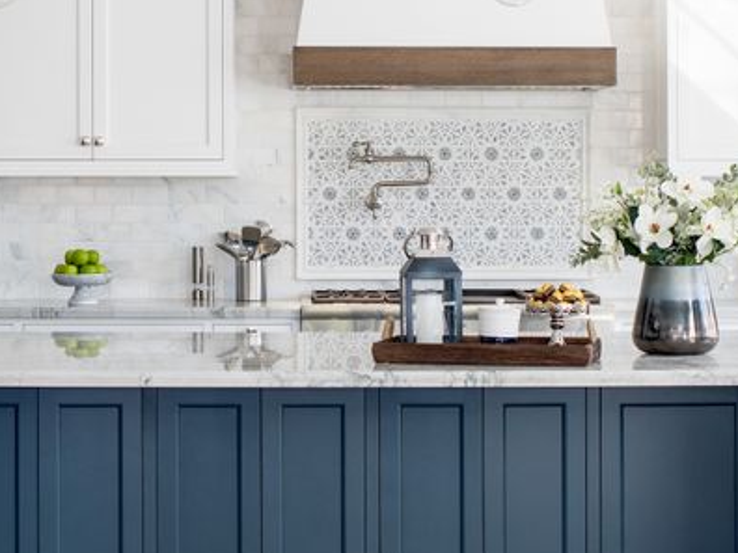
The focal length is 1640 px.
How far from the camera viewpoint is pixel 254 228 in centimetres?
623

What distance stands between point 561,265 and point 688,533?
214cm

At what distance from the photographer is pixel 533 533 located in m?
4.33

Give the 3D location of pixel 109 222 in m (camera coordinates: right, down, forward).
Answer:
(-1.01, -0.21, 6.30)

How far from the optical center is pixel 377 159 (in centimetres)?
635

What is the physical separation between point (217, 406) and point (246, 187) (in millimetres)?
2207

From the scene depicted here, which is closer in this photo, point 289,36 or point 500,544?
point 500,544

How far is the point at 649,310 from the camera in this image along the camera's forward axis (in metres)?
4.26

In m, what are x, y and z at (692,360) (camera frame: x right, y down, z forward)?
(0.80, 0.20, 4.21)

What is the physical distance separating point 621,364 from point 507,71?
6.62ft

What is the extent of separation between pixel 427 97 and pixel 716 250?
7.56 ft

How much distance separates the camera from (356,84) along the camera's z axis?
598 cm

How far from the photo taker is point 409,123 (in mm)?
6359

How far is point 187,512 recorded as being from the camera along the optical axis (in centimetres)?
424

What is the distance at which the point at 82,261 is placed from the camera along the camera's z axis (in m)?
6.10

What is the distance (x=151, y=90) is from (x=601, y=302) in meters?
1.90

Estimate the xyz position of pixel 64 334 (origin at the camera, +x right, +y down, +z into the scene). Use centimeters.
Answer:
(-99, 19, 533)

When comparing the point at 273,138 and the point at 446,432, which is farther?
the point at 273,138

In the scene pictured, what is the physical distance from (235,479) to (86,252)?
2122mm

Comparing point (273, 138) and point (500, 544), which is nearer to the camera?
point (500, 544)

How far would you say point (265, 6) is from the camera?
6.24 meters
